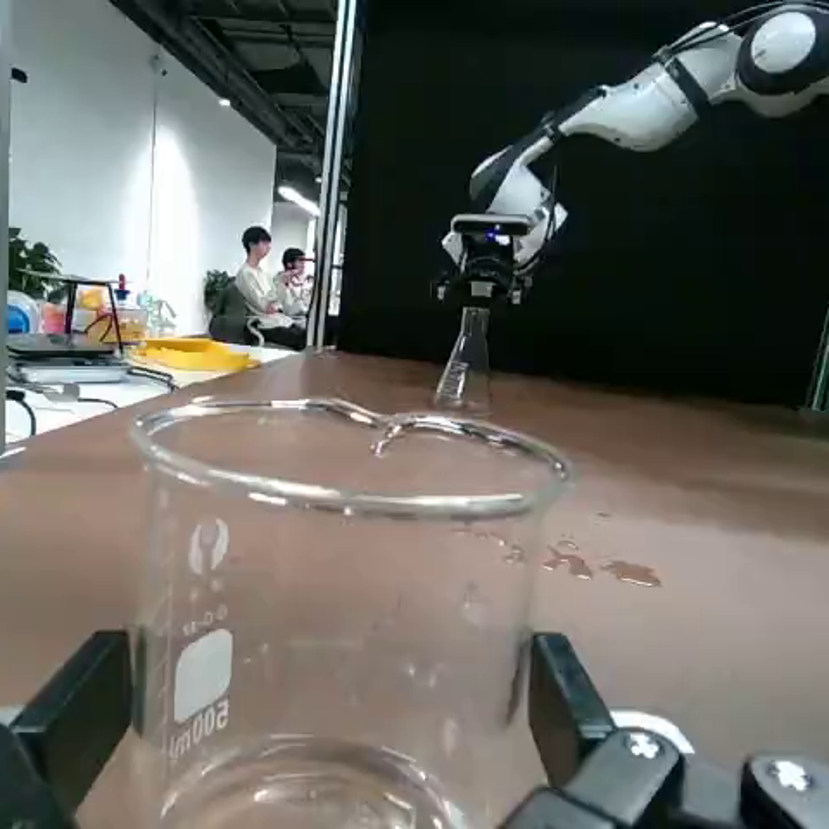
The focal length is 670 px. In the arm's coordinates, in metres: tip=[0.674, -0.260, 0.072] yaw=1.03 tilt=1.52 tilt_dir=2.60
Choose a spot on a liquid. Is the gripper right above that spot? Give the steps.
Liquid: at (285, 781)
Where the gripper would land: (335, 641)
Offset right in the picture ≈ -0.009 m
Offset up in the picture ≈ -0.010 m
Picture right, in the arm's axes = (cos(yaw), sin(yaw)) = (cos(1.03), sin(1.03)) = (0.515, 0.857)
Picture up, in the arm's axes = (-sin(yaw), cos(yaw)) = (-0.857, 0.515)
Move = offset right × picture right + offset up × picture up = -0.009 × (0.515, 0.857) + (-0.010) × (-0.857, 0.515) = (0.004, -0.013) m
Goal = tip + move = (0.674, -0.260) + (0.004, -0.013) = (0.678, -0.273) m
Length of the move = √(0.004² + (-0.013)²) = 0.014 m
Lined up (within 0.02 m)? 0.014 < 0.02, so yes
